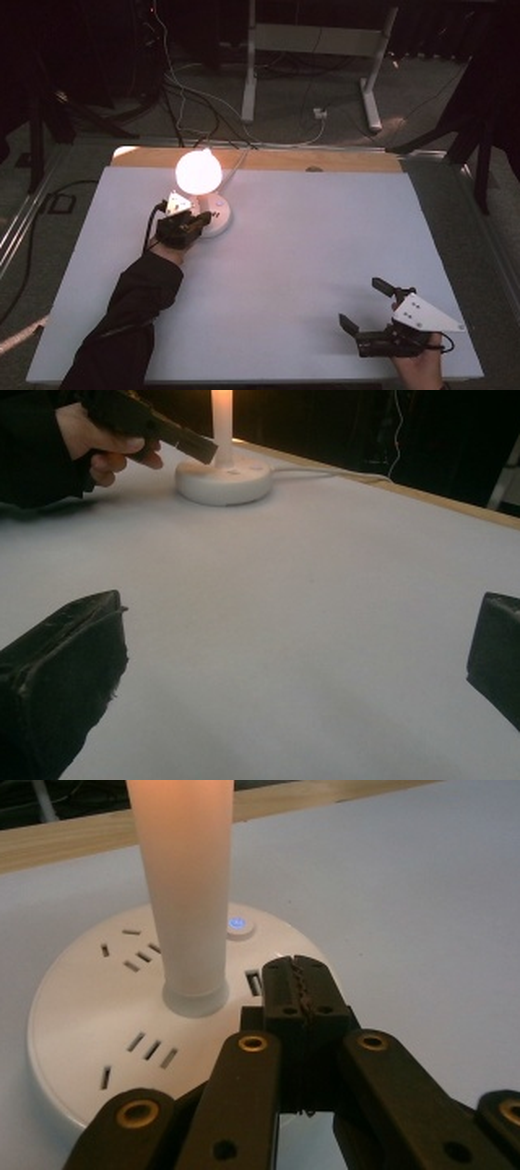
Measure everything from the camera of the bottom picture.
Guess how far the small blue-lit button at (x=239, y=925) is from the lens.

156mm

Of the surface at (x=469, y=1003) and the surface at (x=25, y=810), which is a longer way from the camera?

the surface at (x=25, y=810)

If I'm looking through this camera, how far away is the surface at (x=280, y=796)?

359mm

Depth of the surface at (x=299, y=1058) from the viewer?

77mm

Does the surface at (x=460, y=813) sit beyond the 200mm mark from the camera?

yes

